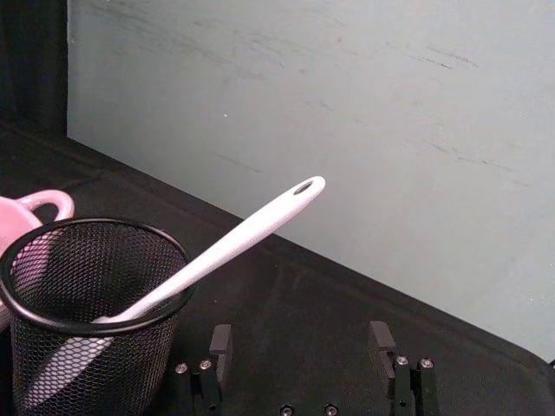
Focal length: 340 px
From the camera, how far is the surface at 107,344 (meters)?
0.149 m.
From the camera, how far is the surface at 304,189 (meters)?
0.165 m.
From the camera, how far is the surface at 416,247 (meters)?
0.721 m.
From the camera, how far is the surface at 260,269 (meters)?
0.374 m.
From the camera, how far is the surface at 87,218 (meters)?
0.201 m.
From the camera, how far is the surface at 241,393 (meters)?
0.258 m.
